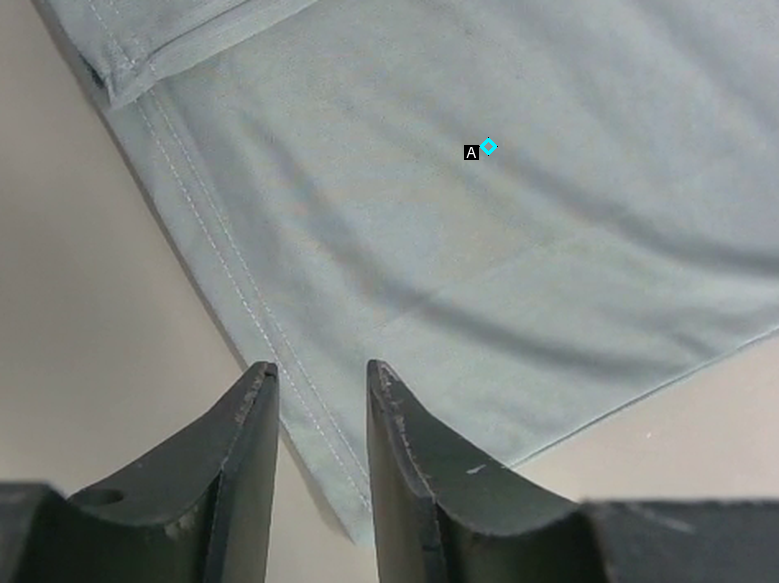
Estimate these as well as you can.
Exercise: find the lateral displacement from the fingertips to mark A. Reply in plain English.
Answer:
The horizontal offset in the image from the tool tip to mark A is 2.6in right.
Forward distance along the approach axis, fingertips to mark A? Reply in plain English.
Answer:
Ignoring sideways offset, mark A is ahead of the fingertips along the gripper's axis by 4.9in.
